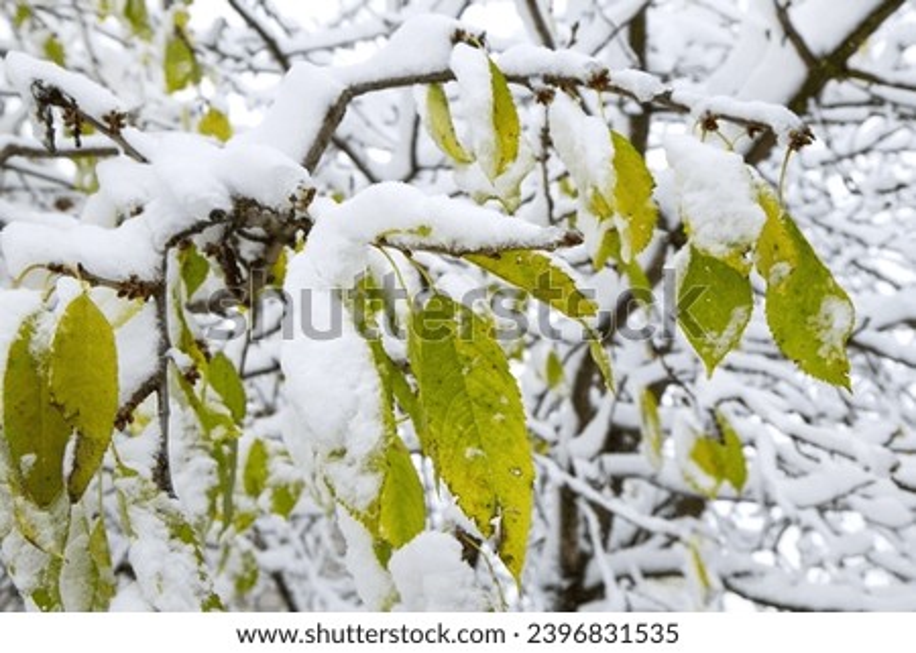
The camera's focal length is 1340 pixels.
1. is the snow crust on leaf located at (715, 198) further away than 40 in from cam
nope
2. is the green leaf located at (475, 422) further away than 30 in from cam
nope
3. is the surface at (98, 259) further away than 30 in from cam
nope
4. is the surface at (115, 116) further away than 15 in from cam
yep
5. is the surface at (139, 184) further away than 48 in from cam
nope
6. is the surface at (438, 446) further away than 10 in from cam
yep
